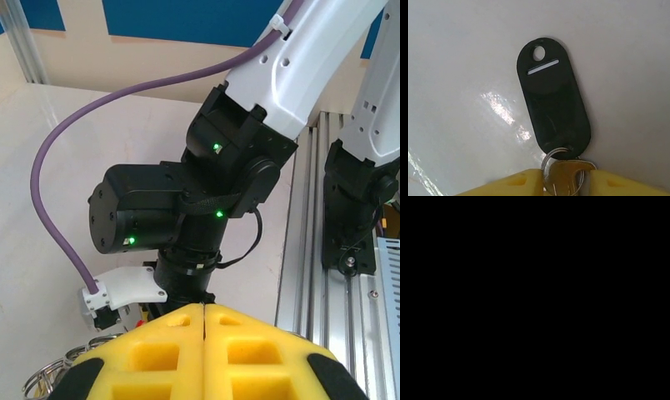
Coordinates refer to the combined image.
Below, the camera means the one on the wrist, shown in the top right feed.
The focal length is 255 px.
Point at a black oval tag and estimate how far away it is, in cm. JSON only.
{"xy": [554, 100], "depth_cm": 9.9}
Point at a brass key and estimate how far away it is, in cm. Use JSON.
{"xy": [571, 186], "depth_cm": 9.6}
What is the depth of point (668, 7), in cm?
8.7
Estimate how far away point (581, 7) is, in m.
0.097
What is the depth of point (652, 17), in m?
0.089
